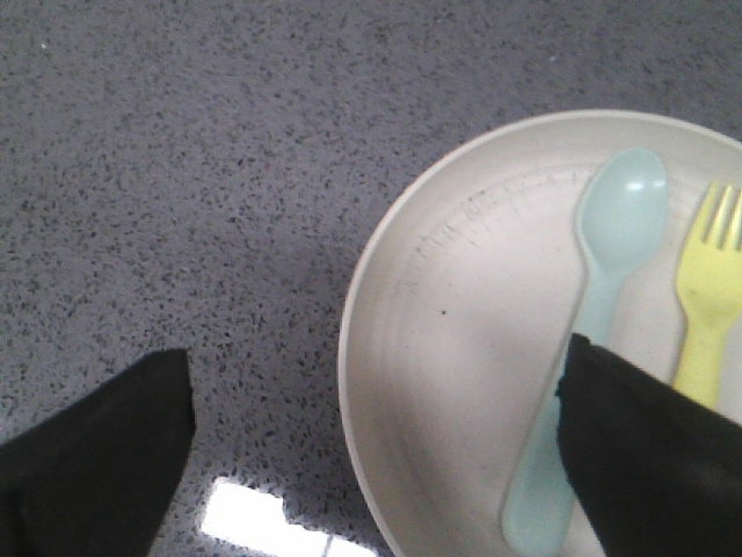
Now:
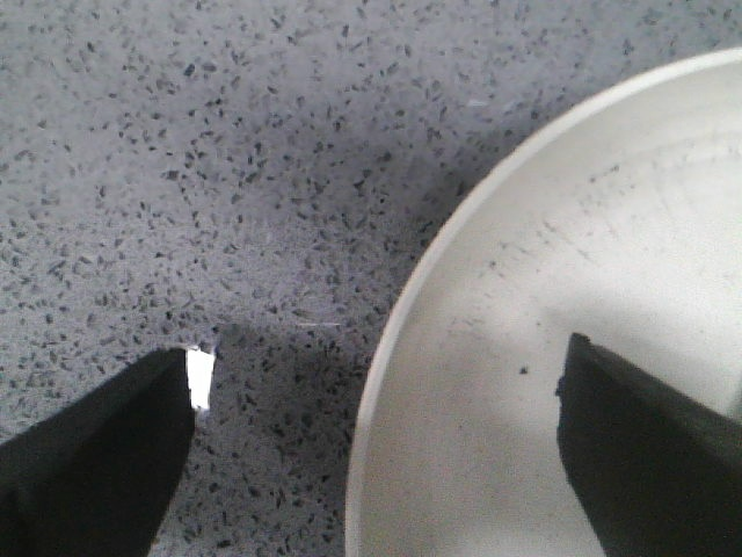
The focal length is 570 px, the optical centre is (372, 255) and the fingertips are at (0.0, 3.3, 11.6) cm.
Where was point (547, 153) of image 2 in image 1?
[436, 181]
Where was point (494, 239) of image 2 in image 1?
[416, 234]
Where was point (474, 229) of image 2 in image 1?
[401, 227]
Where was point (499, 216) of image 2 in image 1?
[416, 220]
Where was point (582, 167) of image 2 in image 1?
[462, 192]
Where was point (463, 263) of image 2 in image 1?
[398, 248]
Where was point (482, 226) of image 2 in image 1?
[406, 226]
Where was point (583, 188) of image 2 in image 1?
[465, 204]
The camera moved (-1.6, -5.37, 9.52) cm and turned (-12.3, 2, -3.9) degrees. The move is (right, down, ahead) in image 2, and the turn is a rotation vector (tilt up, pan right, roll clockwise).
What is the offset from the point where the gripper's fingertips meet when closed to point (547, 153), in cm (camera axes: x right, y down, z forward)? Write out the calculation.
Same point in image 1: (436, 181)
Lens distortion: small
Without the rotation = (436, 181) rotated by (12.3, -2, 3.9) degrees = (428, 56)
Shift in x = 428 - 547 = -119 px
Pixels from centre = 428 - 372 = 56 px
Depth = (focal length * move right - pixels from centre * move ahead) / shift = (570 * (-1.6) - 56 * 9.52) / (-119) = (-912 - 533.12) / (-119) = -1445.12 / (-119) = 12.1 cm
Right of the camera = (x - centre x) * depth / focal length = (547 - 372) * 12.1 / 570 = 3.7 cm
Down from the camera = (y - centre y) * depth / focal length = (153 - 255) * 12.1 / 570 = -2.2 cm
From the fingertips = (right, down, depth) - fingertips = (3.7, -2.2, 12.1) - (0.0, 3.3, 11.6) = (3.7, -5.5, 0.5) cm
Would the fingertips close on that exact spot? no
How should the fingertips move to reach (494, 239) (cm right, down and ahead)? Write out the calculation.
Same point in image 1: (416, 234)
Lens distortion: small
Without the rotation = (416, 234) rotated by (12.3, -2, 3.9) degrees = (403, 111)
Shift in y = 111 - 239 = -128 px
Pixels from centre = 111 - 255 = -144 px
Depth = (focal length * move down - pixels from centre * move ahead) / shift = (570 * (-5.37) - (-144) * 9.52) / (-128) = (-3060.9 - (-1370.88)) / (-128) = -1690.02 / (-128) = 13.2 cm
Right of the camera = (x - centre x) * depth / focal length = (494 - 372) * 13.2 / 570 = 2.8 cm
Down from the camera = (y - centre y) * depth / focal length = (239 - 255) * 13.2 / 570 = -0.4 cm
From the fingertips = (right, down, depth) - fingertips = (2.8, -0.4, 13.2) - (0.0, 3.3, 11.6) = (2.8, -3.7, 1.6) cm
Would the fingertips close on that exact spot? no
